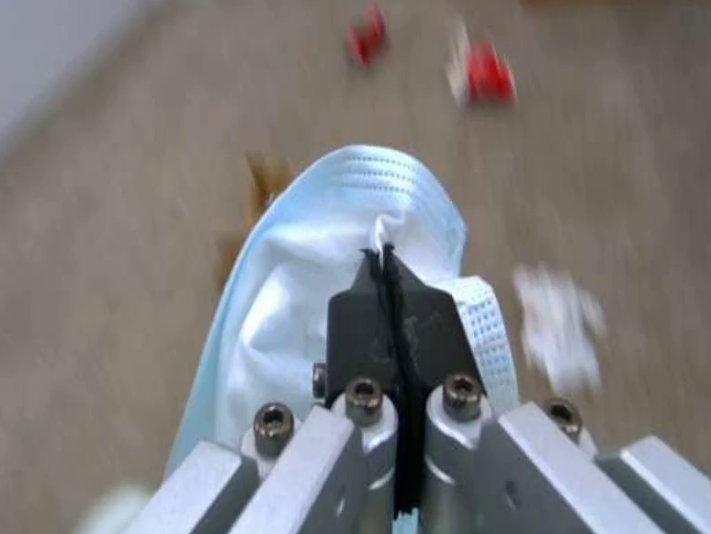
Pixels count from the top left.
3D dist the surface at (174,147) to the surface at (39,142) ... 35.5 cm.
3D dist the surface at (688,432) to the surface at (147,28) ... 143.8 cm.
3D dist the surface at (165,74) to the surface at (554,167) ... 96.7 cm.
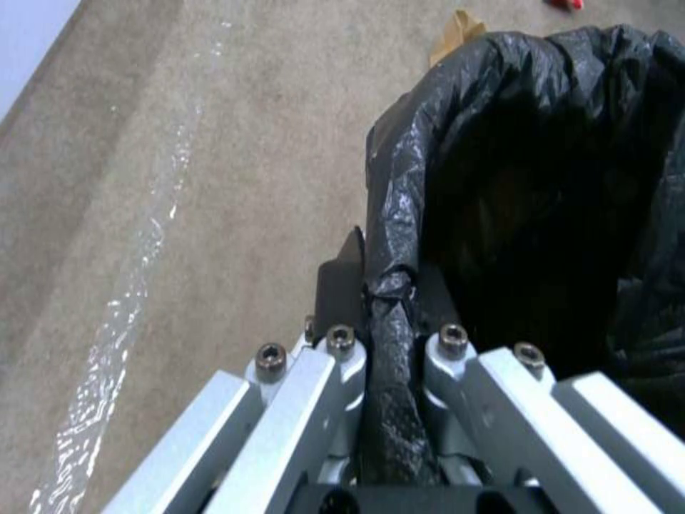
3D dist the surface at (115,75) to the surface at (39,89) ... 10.7 cm.
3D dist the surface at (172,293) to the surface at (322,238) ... 22.6 cm.
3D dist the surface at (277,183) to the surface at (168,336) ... 24.0 cm.
